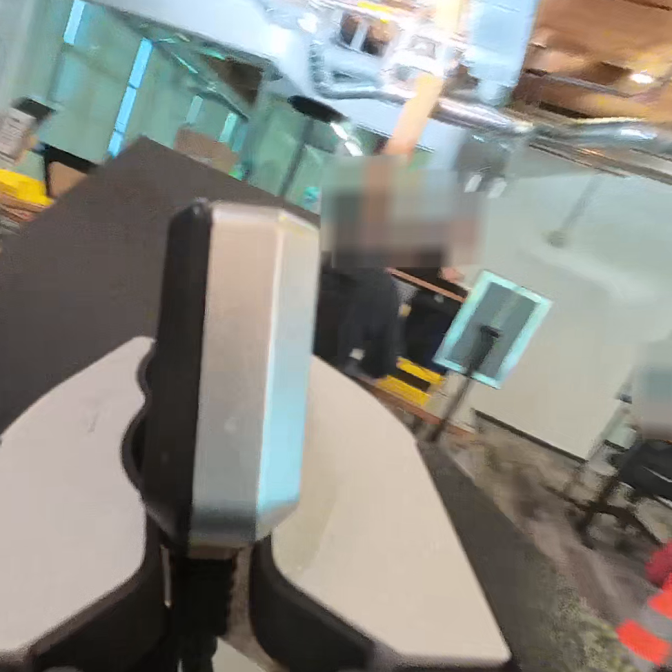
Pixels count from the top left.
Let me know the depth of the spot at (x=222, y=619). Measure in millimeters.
84 millimeters
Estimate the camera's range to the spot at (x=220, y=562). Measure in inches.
3.1 inches
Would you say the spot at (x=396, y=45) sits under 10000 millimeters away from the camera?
Yep
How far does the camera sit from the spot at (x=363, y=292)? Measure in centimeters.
173.9 centimeters
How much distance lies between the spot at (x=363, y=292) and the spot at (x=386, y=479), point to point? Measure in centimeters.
165.7 centimeters
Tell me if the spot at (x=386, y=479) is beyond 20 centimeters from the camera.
Nope
